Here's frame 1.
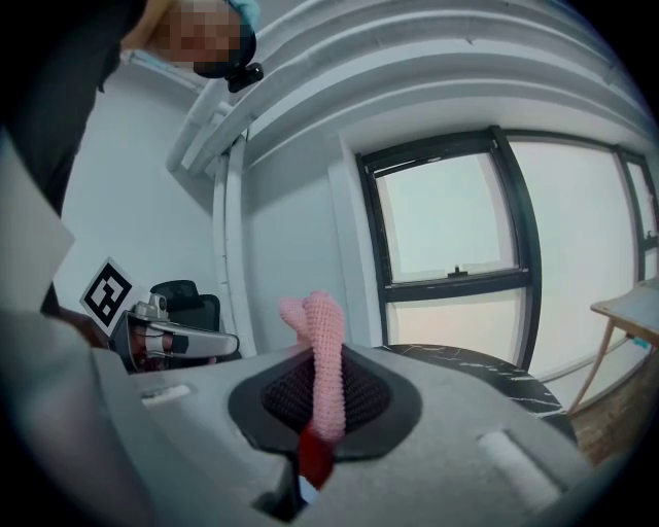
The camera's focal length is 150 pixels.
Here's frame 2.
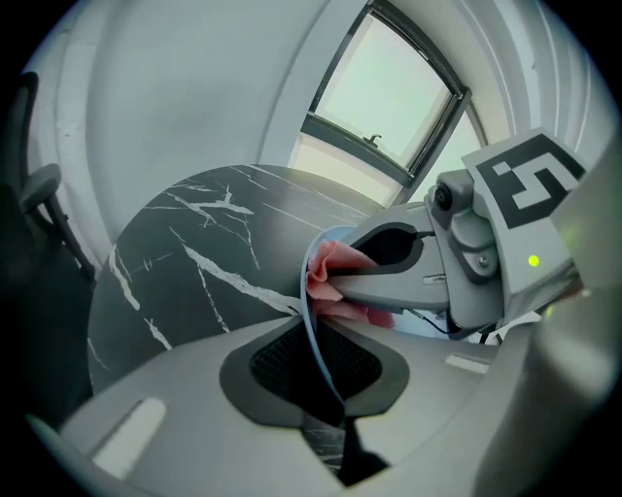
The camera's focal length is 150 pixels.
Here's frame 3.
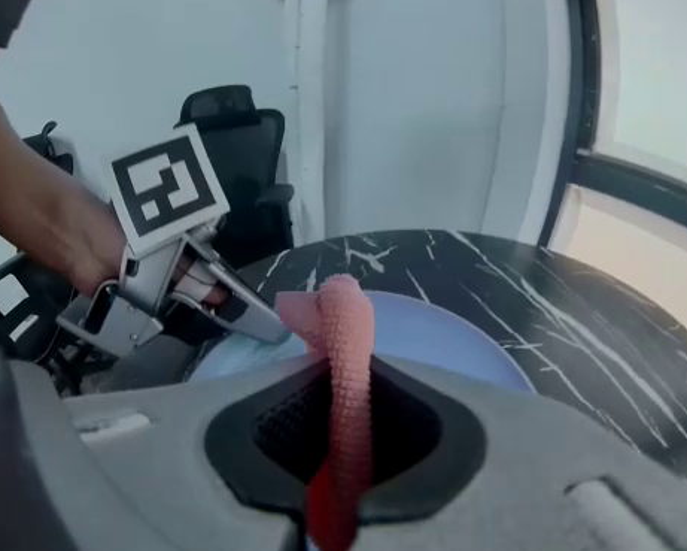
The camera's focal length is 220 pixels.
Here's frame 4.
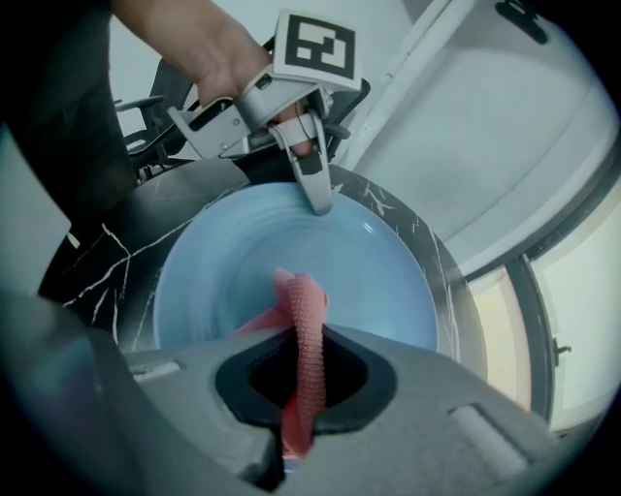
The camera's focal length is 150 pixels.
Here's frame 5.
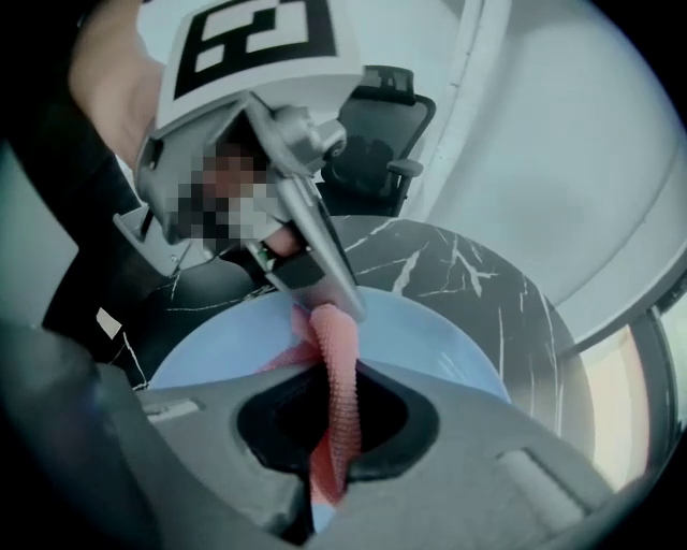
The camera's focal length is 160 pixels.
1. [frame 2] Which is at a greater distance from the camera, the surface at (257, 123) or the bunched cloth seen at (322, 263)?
The surface at (257, 123) is more distant.
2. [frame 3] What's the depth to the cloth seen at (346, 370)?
Looks like 0.089 metres.
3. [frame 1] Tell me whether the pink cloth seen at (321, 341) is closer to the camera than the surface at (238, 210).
Yes.
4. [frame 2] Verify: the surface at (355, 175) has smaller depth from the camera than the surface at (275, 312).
No.
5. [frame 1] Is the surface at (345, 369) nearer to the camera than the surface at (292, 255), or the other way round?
The surface at (345, 369).
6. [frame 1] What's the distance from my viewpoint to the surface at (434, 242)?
Roughly 0.800 metres from the viewpoint.
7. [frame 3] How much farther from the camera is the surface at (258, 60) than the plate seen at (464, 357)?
0.505 metres behind.
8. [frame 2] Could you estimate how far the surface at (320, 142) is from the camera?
Looks like 0.683 metres.
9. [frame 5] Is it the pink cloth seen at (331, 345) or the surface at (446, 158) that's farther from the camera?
The surface at (446, 158), it's more distant.
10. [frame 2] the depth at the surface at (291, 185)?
Close to 0.335 metres.
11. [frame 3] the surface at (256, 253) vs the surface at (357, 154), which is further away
The surface at (256, 253) is deeper.
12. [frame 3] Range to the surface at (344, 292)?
The depth is 0.101 metres.
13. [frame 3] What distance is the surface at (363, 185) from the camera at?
0.827 metres from the camera.
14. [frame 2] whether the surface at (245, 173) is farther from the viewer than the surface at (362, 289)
Yes.
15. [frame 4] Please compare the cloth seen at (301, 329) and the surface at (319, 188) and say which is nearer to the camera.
The cloth seen at (301, 329).
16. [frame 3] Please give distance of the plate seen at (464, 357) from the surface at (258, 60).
That's roughly 1.246 metres.
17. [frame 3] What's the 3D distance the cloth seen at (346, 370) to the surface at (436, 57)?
About 0.685 metres apart.
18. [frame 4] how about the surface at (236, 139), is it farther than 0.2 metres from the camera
No.
